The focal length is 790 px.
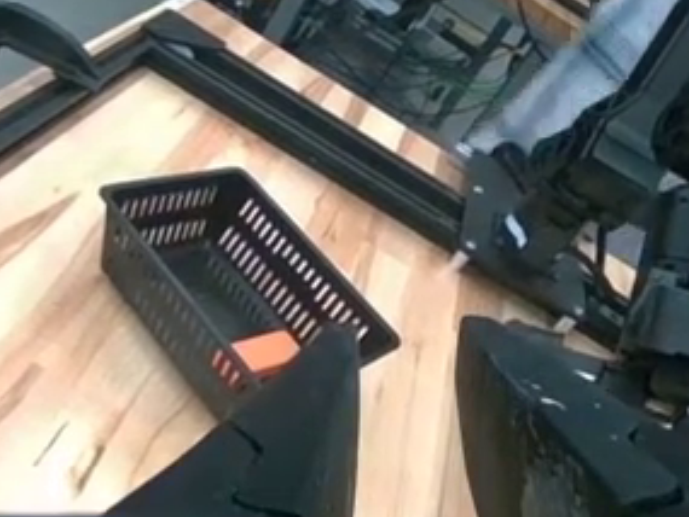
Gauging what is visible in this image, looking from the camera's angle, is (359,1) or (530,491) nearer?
(530,491)

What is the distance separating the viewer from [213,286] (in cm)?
48.9

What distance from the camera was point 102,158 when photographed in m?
0.53

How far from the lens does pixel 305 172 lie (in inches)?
25.69

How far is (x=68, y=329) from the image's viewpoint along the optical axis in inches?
16.16

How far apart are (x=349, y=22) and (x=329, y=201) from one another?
218.7 cm

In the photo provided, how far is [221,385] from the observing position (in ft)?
1.31

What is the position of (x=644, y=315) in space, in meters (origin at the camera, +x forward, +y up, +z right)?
(0.404, -0.029, 0.154)

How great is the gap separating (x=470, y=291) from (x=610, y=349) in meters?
0.15

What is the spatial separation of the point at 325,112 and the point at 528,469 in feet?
2.14

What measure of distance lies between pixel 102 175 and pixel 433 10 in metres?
2.83

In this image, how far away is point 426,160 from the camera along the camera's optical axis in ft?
2.58

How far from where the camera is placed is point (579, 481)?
0.217 feet

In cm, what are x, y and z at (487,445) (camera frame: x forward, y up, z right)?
(8.9, -2.1, 1.6)

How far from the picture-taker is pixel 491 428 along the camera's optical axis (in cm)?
8.8

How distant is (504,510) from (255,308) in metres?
0.41

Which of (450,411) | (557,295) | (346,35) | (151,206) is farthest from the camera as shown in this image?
(346,35)

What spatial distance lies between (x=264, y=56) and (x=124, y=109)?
0.760ft

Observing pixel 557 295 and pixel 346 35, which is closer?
pixel 557 295

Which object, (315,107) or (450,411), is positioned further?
(315,107)

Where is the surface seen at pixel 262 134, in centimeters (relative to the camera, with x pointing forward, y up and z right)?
(65.9, 10.6, -6.9)

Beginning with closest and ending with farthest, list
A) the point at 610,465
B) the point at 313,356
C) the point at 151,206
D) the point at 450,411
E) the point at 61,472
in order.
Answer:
the point at 610,465 < the point at 313,356 < the point at 61,472 < the point at 151,206 < the point at 450,411

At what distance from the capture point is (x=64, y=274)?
0.44 meters
